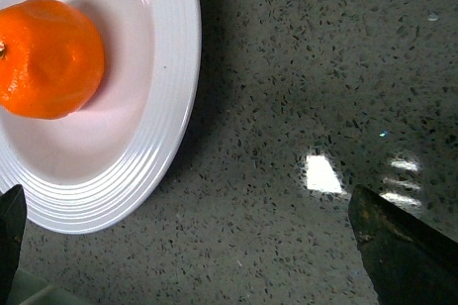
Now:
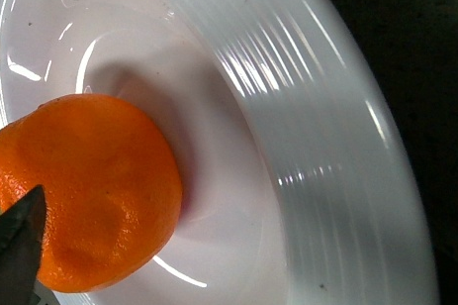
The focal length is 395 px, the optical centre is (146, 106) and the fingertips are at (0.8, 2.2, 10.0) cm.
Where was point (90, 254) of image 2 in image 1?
[47, 75]
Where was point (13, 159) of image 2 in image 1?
[17, 14]
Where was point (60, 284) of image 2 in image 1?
[25, 86]
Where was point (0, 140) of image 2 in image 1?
[8, 7]
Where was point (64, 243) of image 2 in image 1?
[36, 61]
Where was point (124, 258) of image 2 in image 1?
[65, 85]
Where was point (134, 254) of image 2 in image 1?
[71, 85]
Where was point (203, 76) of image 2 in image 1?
[133, 2]
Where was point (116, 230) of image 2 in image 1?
[66, 66]
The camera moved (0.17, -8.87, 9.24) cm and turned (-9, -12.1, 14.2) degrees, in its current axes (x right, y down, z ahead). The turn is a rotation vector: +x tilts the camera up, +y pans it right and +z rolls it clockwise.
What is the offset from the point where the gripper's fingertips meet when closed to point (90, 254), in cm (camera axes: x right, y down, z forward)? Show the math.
Match in image 1: (47, 75)
Lens distortion: small
With the camera's turn undone = (47, 75) rotated by (9, 12.1, -14.2) degrees = (119, 29)
Parallax in y = 29 - 254 = -225 px
Pixels from centre = 29 - 106 = -77 px
Depth = (focal length × move down - pixels from centre × move ahead) / parallax = (395 × (-8.87) - (-77) × 9.24) / (-225) = (-3503.65 - (-711.48)) / (-225) = -2792.17 / (-225) = 12.4 cm
Right of the camera = (x - centre x) × depth / focal length = (90 - 146) × 12.4 / 395 = -1.8 cm
Down from the camera = (y - centre y) × depth / focal length = (254 - 106) × 12.4 / 395 = 4.6 cm
From the fingertips = (right, down, depth) - fingertips = (-1.8, 4.6, 12.4) - (0.8, 2.2, 10.0) = (-2.6, 2.4, 2.4) cm
Between the fingers? no
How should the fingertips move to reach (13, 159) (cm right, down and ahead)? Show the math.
Match in image 1: (17, 14)
Lens distortion: small
With the camera's turn undone = (17, 14) rotated by (9, 12.1, -14.2) degrees = (75, -23)
Parallax in y = -23 - 159 = -182 px
Pixels from centre = -23 - 106 = -129 px
Depth = (focal length × move down - pixels from centre × move ahead) / parallax = (395 × (-8.87) - (-129) × 9.24) / (-182) = (-3503.65 - (-1191.96)) / (-182) = -2311.69 / (-182) = 12.7 cm
Right of the camera = (x - centre x) × depth / focal length = (13 - 146) × 12.7 / 395 = -4.3 cm
Down from the camera = (y - centre y) × depth / focal length = (159 - 106) × 12.7 / 395 = 1.7 cm
From the fingertips = (right, down, depth) - fingertips = (-4.3, 1.7, 12.7) - (0.8, 2.2, 10.0) = (-5.1, -0.5, 2.7) cm
Between the fingers? no
